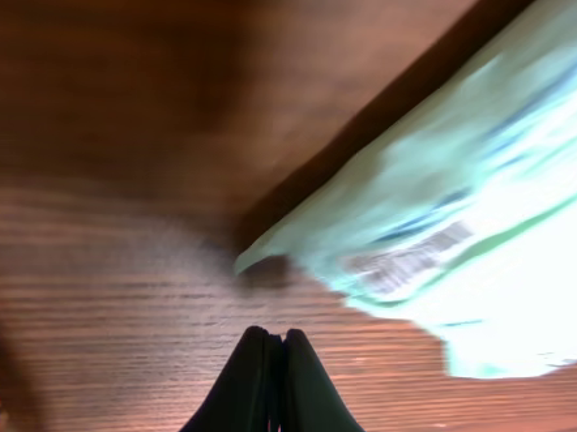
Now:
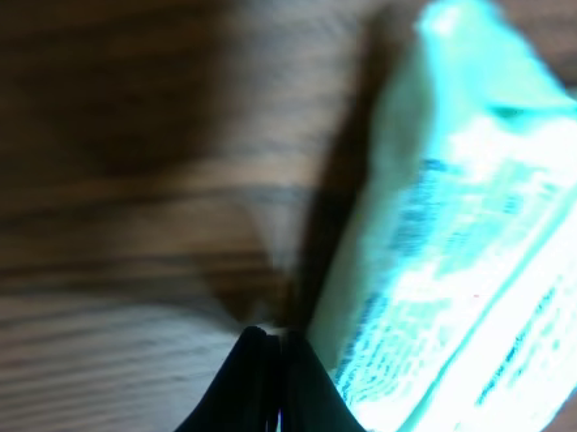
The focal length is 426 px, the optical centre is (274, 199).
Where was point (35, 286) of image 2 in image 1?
out of view
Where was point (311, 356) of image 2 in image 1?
on the gripper
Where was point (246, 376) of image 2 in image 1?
on the gripper
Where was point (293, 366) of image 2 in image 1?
on the gripper
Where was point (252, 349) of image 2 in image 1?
on the gripper
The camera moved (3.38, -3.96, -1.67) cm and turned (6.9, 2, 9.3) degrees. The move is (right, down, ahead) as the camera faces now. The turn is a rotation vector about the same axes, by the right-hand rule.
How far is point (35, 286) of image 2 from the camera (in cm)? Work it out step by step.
In image 1: out of view, so can't triangulate
Depth by eye ≈ 8.3 cm
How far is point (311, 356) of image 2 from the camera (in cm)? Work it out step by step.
In image 1: it moves with the camera, so can't triangulate
Depth by eye ≈ 7.8 cm
